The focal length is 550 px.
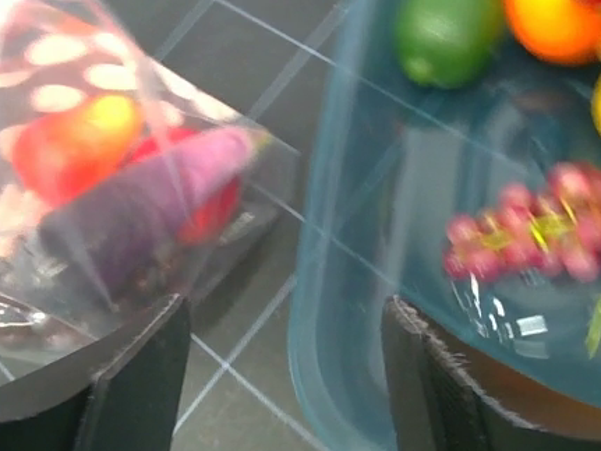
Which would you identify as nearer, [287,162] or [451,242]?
[451,242]

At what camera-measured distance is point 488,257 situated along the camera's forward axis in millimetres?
308

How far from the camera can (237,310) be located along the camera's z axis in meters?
0.364

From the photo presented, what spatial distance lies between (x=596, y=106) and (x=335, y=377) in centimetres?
24.1

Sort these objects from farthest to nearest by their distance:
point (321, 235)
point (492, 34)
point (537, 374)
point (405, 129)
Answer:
point (405, 129)
point (492, 34)
point (537, 374)
point (321, 235)

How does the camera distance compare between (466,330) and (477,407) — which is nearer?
(477,407)

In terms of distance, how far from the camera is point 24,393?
7.7 centimetres

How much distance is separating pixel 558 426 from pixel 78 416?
2.43 inches

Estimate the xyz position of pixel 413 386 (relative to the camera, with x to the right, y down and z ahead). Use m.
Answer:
(0.023, 0.033, 0.110)

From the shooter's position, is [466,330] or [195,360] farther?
[195,360]

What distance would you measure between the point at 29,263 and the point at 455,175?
0.258 meters

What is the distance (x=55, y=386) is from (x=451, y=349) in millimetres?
69

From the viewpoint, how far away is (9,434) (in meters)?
0.055

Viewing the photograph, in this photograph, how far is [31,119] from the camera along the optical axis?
0.844ft

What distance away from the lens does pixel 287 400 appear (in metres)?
0.338

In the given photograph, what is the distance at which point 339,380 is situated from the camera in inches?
13.19

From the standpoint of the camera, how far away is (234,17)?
1.454 feet

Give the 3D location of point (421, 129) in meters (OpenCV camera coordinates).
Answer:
(0.083, -0.066, 0.377)

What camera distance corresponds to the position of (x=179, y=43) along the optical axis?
1.466ft

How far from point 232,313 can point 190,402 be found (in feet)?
0.209

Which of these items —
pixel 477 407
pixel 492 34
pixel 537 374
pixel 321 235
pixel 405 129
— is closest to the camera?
pixel 477 407

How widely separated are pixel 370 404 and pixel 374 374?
0.018 meters

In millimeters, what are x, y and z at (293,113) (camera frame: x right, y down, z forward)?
(-5, -81, 403)
